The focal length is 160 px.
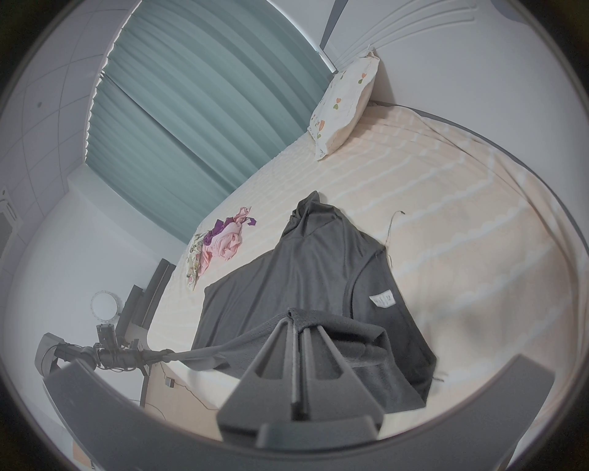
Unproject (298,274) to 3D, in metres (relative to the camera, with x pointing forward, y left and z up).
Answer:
(0.313, -0.009, -0.077)

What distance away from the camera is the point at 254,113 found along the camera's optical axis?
1216mm

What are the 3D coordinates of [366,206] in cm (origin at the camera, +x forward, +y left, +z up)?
(30.7, -15.0, 5.9)

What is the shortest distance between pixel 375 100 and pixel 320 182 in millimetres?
530

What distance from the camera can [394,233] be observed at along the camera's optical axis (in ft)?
0.770

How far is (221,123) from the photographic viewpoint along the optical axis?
126.3 centimetres

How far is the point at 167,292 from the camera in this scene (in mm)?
1050

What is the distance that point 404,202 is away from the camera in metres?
0.251

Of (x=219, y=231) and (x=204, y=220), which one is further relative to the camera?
(x=204, y=220)

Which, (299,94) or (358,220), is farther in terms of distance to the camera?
(299,94)

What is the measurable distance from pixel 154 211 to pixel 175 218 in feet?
1.286

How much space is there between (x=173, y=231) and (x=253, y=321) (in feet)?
9.430

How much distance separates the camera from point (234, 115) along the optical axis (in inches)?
47.92

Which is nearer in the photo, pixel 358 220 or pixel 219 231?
pixel 358 220

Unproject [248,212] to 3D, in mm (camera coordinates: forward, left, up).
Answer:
(766, 221, 117)

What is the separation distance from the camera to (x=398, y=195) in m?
0.269

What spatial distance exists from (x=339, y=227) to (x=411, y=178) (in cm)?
18.5

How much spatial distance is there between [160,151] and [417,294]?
2.317 m

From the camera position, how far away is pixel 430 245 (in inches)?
7.21

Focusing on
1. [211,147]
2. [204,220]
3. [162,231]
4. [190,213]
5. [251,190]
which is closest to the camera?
[251,190]

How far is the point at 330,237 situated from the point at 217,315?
1.304 ft

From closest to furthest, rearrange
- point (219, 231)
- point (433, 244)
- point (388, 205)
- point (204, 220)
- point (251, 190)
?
point (433, 244) < point (388, 205) < point (219, 231) < point (251, 190) < point (204, 220)

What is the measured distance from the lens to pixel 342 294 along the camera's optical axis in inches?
9.00
